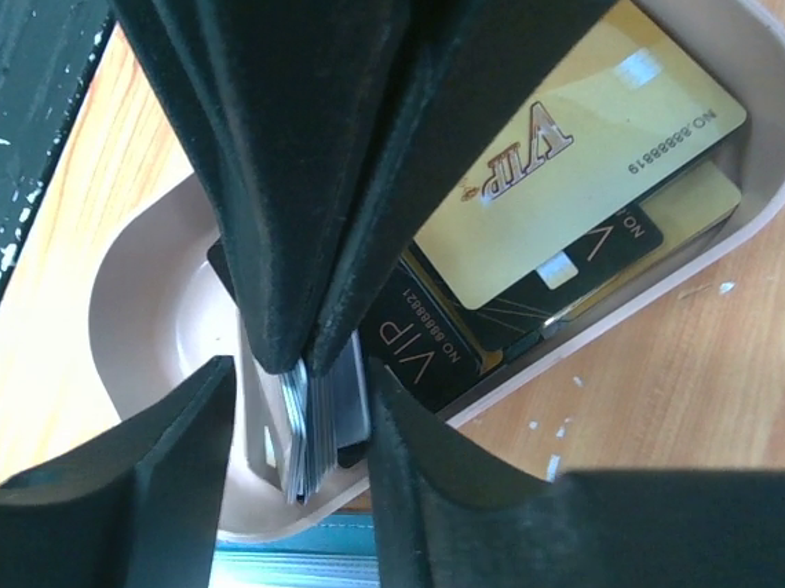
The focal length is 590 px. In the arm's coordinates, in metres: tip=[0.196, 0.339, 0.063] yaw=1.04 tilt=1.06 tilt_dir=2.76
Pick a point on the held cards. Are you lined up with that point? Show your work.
Held cards: at (307, 442)
Spot straight below the gripper: (336, 378)
Gap right in the picture ≈ 0.012 m, ignoring height (the point only appears left of the landing spot because of the viewpoint)
Gap up in the picture ≈ -0.015 m
Picture right, in the arm's axes = (cos(yaw), sin(yaw)) = (cos(1.04), sin(1.04)) = (0.506, 0.862)
Picture up, in the arm's axes = (-sin(yaw), cos(yaw)) = (-0.862, 0.506)
Move = gap right × picture right + gap up × picture up = 0.012 × (0.506, 0.862) + (-0.015) × (-0.862, 0.506) = (0.019, 0.003) m
New position = tip + move = (0.196, 0.339) + (0.019, 0.003) = (0.215, 0.342) m
Distance to move = √(0.019² + 0.003²) = 0.019 m
Lined up (within 0.02 m)? 0.019 < 0.02, so yes
